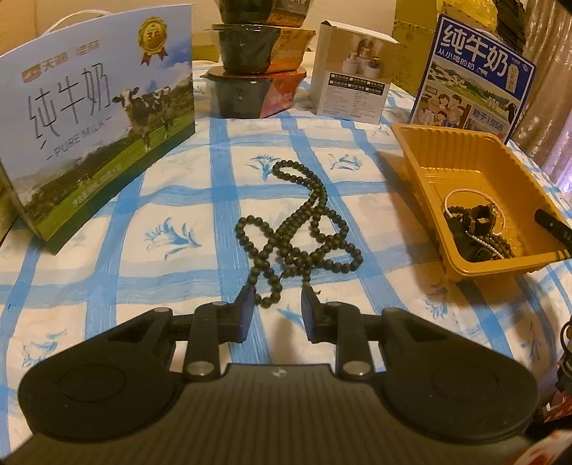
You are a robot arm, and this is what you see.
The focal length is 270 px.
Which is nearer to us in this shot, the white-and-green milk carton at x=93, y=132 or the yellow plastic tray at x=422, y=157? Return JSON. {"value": "white-and-green milk carton"}
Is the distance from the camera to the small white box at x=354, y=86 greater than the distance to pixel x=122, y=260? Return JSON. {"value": true}
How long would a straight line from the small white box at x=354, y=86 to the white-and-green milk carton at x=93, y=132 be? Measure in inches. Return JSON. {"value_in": 17.1}
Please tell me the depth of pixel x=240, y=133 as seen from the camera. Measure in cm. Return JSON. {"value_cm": 39.1}
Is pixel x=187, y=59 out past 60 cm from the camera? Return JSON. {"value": false}
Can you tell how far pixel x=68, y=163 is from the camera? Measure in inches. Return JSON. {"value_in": 7.6}
